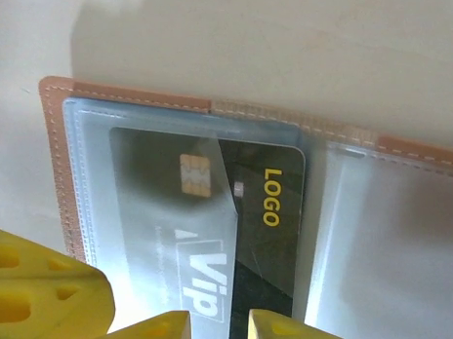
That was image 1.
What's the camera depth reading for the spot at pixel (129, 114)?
I'd estimate 4.0 in.
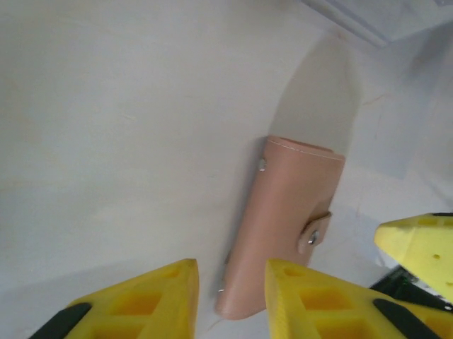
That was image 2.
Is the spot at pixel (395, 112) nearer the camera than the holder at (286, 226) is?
No
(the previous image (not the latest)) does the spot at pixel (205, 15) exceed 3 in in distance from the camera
Yes
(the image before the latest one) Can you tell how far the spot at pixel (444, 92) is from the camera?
I'd estimate 3.1 in.
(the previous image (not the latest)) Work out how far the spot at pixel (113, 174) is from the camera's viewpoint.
It's 4.3 in away.
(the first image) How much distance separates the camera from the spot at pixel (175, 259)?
Around 4.4 in.
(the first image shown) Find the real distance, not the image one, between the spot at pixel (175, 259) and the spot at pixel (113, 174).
The distance is about 1.2 in.
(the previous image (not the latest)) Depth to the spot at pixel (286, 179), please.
3.5 in.
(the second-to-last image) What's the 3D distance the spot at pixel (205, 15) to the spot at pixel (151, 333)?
Approximately 2.9 in.
